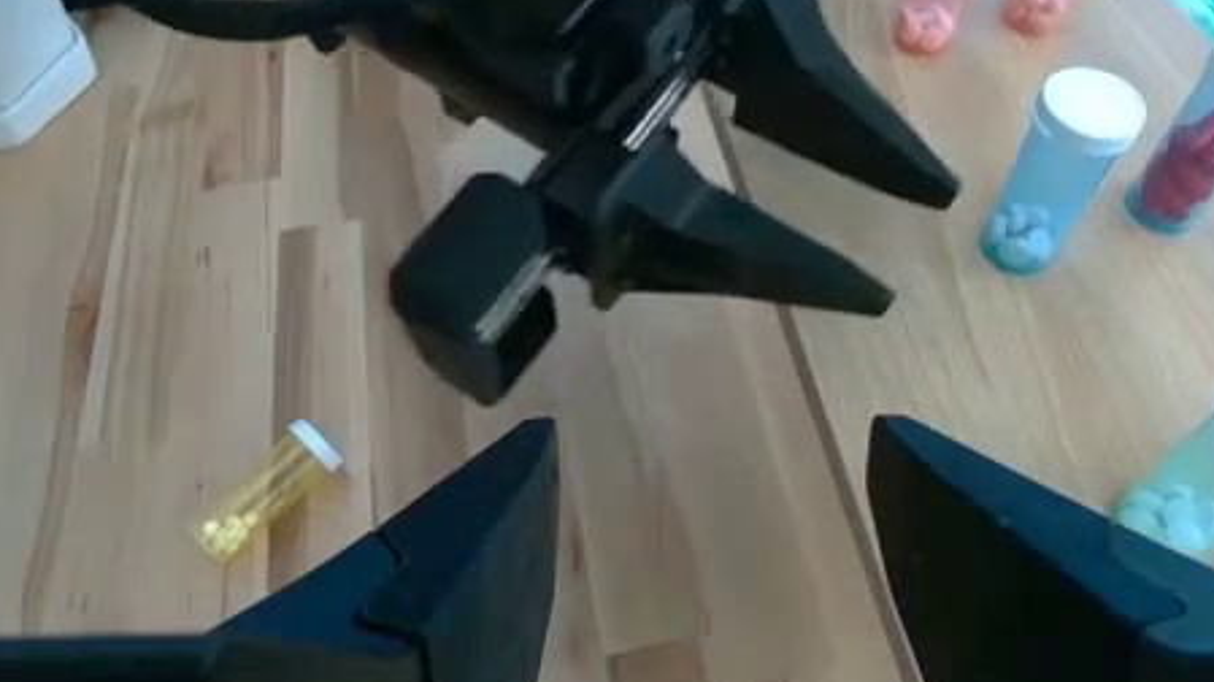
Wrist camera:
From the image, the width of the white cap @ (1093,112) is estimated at 2.6 cm.
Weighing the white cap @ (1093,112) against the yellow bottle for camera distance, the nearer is the white cap.
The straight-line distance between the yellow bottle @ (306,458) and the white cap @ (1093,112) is 32.5 cm.
